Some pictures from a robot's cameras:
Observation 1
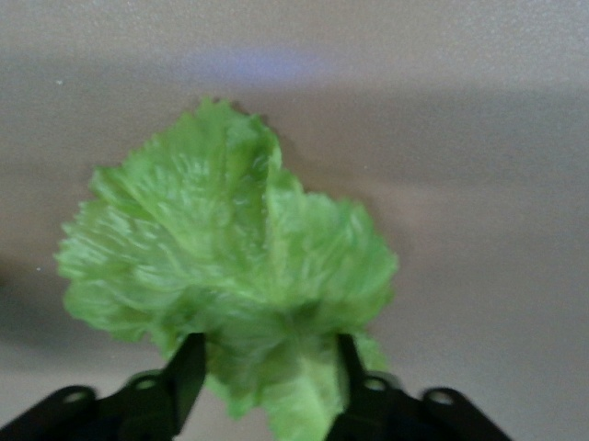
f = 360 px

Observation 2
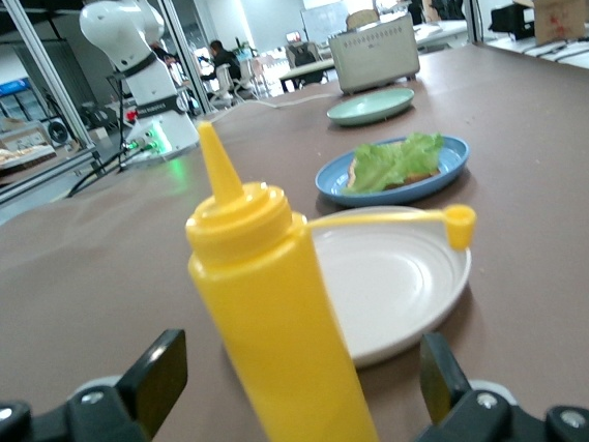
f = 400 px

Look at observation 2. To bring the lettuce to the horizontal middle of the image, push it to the left.
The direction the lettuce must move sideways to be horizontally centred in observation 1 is right.
